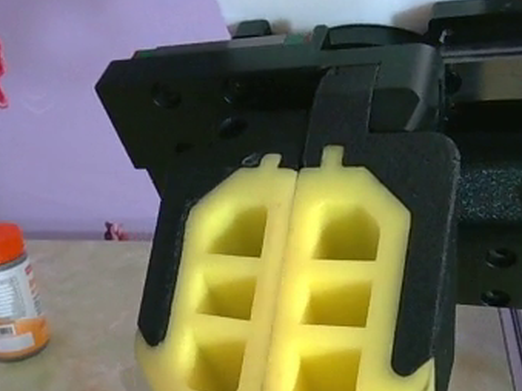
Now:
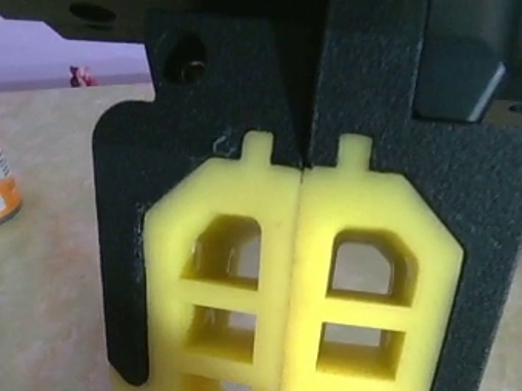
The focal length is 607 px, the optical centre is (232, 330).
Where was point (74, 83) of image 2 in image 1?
[108, 237]
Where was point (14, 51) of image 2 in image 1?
[57, 206]
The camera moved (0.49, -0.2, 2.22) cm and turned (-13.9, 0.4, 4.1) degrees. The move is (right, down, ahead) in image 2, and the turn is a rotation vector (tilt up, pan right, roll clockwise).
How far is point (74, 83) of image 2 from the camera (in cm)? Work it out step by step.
Same point in image 1: (108, 237)
Lens distortion: small
Corrected for the turn = (108, 237) rotated by (13.9, -0.4, -4.1) degrees = (83, 87)
Parallax in x = 83 - 74 = 9 px, too small to triangulate
Depth: about 75.8 cm
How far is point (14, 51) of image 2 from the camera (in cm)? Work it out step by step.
Same point in image 1: (57, 206)
Lens distortion: small
Corrected for the turn = (57, 206) rotated by (13.9, -0.4, -4.1) degrees = (23, 56)
Parallax in x = 23 - 14 = 9 px, too small to triangulate
Depth: about 74.4 cm
